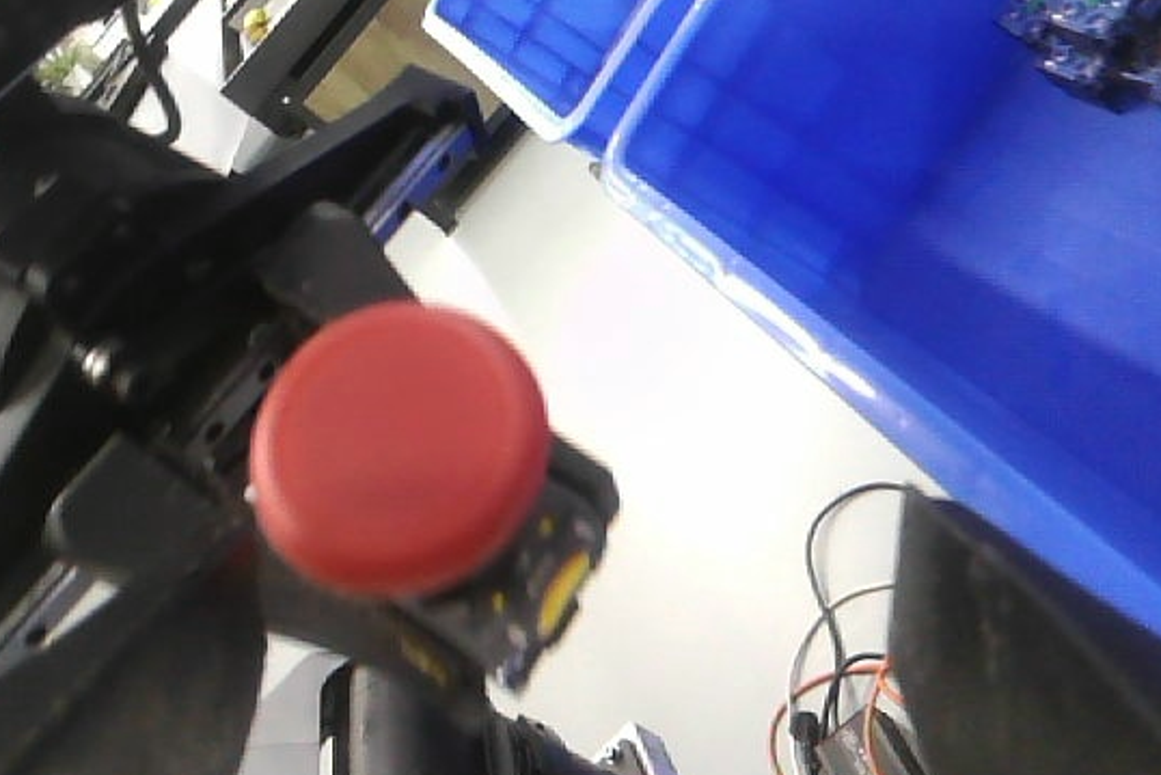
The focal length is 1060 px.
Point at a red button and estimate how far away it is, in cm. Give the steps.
Pixel: (400, 443)
Opposite edges: (251, 449), (549, 449)
Size in the image = 549 - 251 = 298 px
True size ~ 3.7 cm
Depth = focal length * true size / size in the image = 1060 * 3.7 / 298 = 13.2 cm
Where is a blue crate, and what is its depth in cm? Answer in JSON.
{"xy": [995, 257], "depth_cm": 49.2}
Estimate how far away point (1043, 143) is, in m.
0.50
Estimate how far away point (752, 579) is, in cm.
156.2
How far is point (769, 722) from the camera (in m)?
1.41
